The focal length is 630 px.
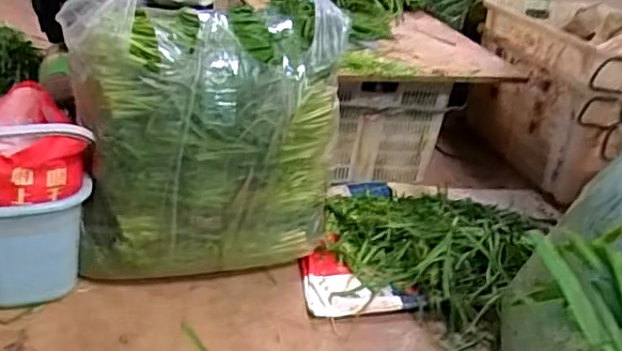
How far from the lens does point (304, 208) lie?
132.7 centimetres

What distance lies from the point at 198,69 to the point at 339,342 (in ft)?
1.913

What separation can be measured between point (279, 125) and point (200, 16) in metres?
0.251

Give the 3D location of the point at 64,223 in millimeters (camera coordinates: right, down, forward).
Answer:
(-473, 92, 1184)

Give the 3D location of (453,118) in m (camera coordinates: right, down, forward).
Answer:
(0.462, -0.187, 2.086)

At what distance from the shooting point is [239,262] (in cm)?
134.6

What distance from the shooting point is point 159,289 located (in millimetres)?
1325

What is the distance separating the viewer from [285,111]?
1.179 meters

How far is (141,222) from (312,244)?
1.265 ft

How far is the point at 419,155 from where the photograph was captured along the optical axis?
1724 mm

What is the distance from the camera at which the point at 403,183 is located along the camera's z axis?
1768 millimetres

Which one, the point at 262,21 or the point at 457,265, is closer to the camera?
the point at 262,21

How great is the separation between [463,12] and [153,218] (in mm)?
1177

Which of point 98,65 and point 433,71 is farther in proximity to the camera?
point 433,71

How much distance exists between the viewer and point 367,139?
5.418 feet

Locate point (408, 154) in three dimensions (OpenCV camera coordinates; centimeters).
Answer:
(26.0, -5.7, 171.2)

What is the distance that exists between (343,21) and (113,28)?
421 mm

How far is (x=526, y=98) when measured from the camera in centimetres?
183.2

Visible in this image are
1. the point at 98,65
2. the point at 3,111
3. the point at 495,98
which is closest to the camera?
the point at 98,65

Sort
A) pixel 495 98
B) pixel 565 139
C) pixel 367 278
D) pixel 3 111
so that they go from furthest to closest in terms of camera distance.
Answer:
pixel 495 98
pixel 565 139
pixel 367 278
pixel 3 111

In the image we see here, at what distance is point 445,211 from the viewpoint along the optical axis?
1.522m

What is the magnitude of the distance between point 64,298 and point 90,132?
373 mm

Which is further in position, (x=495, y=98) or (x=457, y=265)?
(x=495, y=98)
